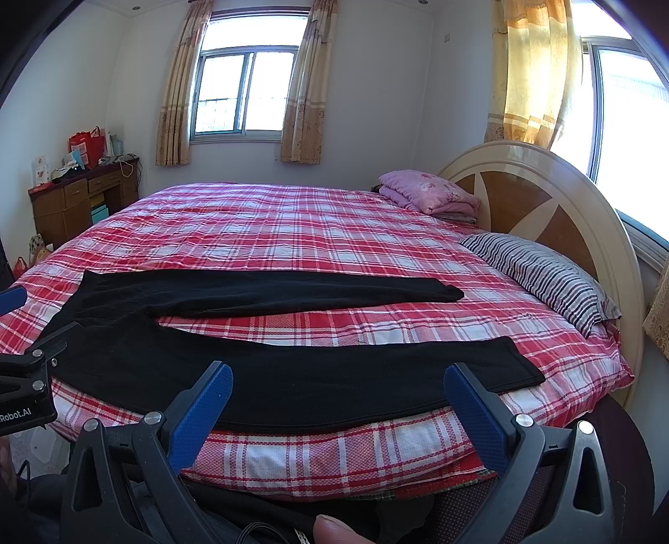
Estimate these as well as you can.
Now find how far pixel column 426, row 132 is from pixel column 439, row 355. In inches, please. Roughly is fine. 95 inches
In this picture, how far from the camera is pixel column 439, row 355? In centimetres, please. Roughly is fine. 34 centimetres
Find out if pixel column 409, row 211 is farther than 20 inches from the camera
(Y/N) Y
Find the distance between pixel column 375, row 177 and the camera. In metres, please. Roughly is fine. 2.36 metres
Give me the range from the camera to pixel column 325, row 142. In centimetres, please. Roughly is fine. 214 centimetres
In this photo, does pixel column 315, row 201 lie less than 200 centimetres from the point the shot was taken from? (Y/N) Y
